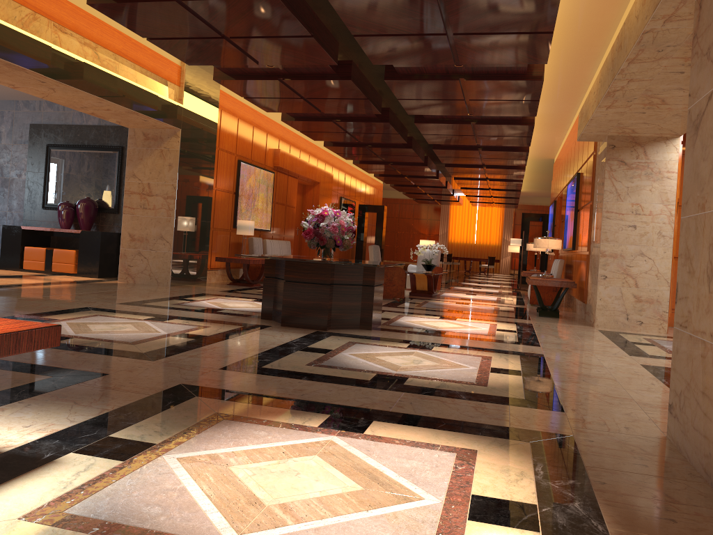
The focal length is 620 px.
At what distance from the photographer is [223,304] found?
841cm

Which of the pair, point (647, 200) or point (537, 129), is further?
point (537, 129)

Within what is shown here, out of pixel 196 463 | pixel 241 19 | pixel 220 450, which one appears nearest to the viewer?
pixel 196 463

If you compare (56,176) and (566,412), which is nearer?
(566,412)

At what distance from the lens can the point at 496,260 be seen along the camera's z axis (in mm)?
28700

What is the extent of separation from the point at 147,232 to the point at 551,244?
6.92 meters

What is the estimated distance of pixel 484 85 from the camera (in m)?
8.61

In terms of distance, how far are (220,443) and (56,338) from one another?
33.3 inches

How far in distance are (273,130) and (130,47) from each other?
19.2 feet

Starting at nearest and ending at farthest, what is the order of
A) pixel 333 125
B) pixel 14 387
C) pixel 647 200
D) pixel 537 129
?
1. pixel 14 387
2. pixel 647 200
3. pixel 333 125
4. pixel 537 129

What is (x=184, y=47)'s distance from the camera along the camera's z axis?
783 centimetres

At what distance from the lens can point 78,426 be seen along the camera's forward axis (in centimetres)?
285

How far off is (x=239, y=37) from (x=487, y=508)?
6.39m

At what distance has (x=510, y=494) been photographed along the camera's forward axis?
239 cm

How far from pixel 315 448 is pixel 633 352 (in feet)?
16.1

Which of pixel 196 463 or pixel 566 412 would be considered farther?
pixel 566 412

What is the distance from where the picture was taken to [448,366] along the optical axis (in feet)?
16.4

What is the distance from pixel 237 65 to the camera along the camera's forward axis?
29.0 ft

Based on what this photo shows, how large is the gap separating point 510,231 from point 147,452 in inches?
1244

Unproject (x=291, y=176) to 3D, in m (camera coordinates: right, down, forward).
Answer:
(-1.73, -1.76, 16.41)

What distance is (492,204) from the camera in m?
28.5

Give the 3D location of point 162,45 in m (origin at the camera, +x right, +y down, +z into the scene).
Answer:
(-2.45, -2.49, 7.80)

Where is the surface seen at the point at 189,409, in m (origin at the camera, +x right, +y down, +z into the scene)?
(-0.88, 0.88, 3.24)
